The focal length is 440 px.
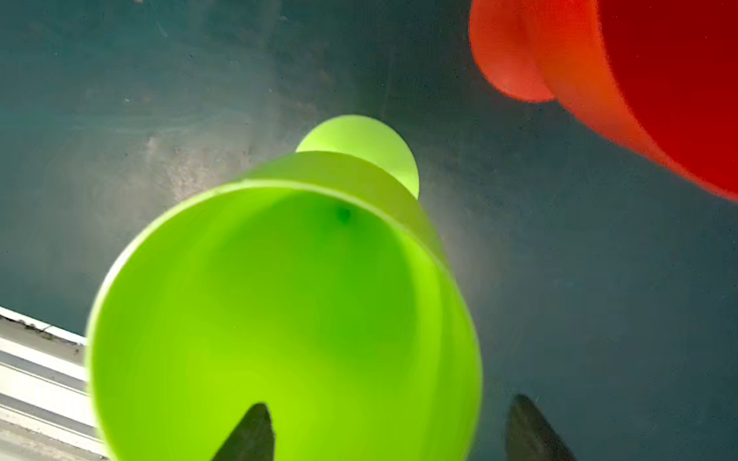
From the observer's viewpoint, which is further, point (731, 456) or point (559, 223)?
point (731, 456)

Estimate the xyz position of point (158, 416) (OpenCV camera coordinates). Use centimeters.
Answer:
(-5.2, 4.2, 11.8)

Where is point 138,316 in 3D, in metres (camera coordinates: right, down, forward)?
(-0.055, 0.019, 0.111)

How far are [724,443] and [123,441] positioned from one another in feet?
1.13

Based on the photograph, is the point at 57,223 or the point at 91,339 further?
the point at 57,223

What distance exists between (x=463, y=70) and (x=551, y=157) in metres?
0.07

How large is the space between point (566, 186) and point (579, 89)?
171 millimetres

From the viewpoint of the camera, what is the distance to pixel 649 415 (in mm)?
289

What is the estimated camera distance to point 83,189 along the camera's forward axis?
26.4 cm

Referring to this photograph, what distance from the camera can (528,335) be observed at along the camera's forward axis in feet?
0.91

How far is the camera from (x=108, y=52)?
0.779 ft

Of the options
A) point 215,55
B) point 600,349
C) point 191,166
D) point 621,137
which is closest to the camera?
point 621,137

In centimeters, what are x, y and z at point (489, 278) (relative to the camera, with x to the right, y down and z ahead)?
(7.2, 2.5, 26.6)

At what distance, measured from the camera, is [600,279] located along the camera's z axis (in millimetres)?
262

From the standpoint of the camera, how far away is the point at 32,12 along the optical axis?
9.17 inches

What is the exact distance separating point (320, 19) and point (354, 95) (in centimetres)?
4.1

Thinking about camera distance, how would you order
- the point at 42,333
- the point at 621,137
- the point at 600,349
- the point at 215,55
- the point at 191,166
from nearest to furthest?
the point at 621,137 → the point at 215,55 → the point at 191,166 → the point at 600,349 → the point at 42,333

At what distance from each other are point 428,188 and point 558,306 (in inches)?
4.10

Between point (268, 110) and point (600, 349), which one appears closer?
point (268, 110)

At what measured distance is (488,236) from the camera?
0.26 m

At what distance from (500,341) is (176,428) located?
0.669 feet

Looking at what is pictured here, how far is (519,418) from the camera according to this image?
9.2 cm

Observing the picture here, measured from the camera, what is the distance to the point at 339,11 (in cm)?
22.2
